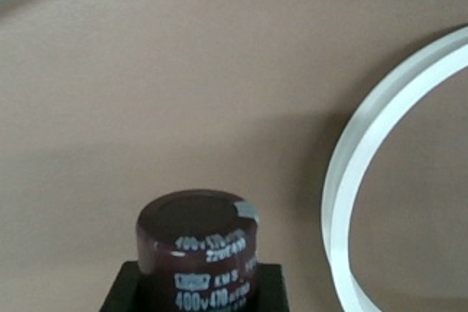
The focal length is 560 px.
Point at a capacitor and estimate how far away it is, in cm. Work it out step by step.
Position in the image: (197, 234)
Endpoints: (143, 299), (253, 299)
Span in the image = 253 - 143 = 110 px
Physical span ~ 2.6 cm
Distance from the camera = focal length * physical span / span in the image = 560 * 2.6 / 110 = 13.2 cm
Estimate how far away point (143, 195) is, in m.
0.24
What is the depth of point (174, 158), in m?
0.23
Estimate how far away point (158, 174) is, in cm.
23.3
